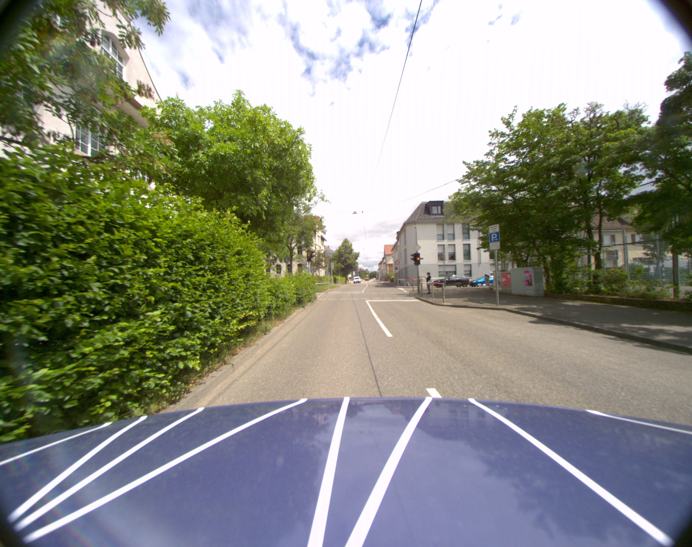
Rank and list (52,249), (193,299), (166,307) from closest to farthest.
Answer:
(52,249)
(166,307)
(193,299)

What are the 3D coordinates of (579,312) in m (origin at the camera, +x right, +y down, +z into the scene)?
(8.47, 1.33, 8.88)

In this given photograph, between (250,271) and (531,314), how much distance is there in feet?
31.9

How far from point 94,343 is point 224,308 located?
209 centimetres

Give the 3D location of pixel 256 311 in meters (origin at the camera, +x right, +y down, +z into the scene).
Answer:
(-1.96, 0.76, 5.26)

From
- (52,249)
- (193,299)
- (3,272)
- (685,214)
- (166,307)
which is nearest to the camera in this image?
(3,272)

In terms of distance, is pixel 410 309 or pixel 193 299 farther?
pixel 410 309

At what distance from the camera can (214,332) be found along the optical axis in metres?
3.87

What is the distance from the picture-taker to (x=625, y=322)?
7.19 metres

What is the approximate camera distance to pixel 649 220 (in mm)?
8688

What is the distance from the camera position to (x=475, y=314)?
9873mm

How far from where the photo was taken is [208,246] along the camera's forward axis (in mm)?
3571

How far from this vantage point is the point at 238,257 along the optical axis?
4518 millimetres

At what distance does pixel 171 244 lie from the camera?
294cm

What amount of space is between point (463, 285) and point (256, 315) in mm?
28436

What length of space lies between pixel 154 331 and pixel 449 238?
35.3m

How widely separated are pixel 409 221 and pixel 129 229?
112 feet

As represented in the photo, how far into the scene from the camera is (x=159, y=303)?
2513mm

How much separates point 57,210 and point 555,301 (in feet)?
51.6

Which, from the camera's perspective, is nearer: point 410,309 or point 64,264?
point 64,264

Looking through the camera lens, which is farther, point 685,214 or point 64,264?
point 685,214

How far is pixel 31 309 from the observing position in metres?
1.57

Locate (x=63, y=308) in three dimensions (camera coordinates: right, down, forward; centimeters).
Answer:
(-203, 23, 174)
